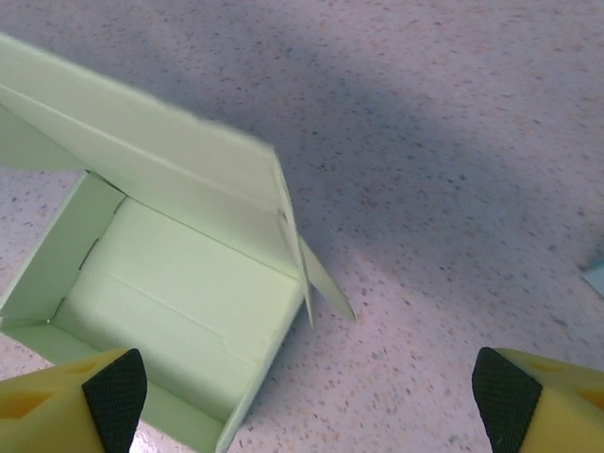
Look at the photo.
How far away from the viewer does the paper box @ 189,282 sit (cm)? Somewhere near 25cm.
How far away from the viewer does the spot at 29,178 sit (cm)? Looks like 29cm.
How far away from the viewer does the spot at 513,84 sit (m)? It's about 0.27m away.
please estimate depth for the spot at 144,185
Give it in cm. About 19cm from the camera.
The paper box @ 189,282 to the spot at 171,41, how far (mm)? Best guess: 209mm.
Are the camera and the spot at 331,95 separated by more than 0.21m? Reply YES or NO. YES.
